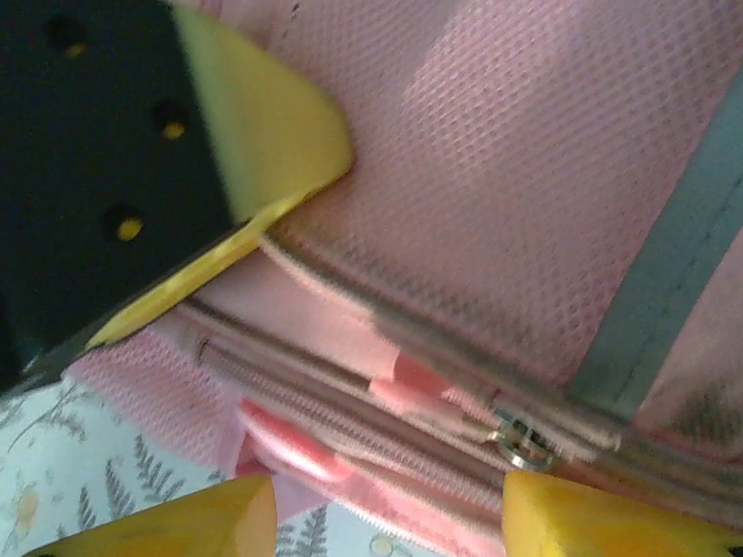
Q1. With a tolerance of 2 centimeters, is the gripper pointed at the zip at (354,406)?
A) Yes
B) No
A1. A) Yes

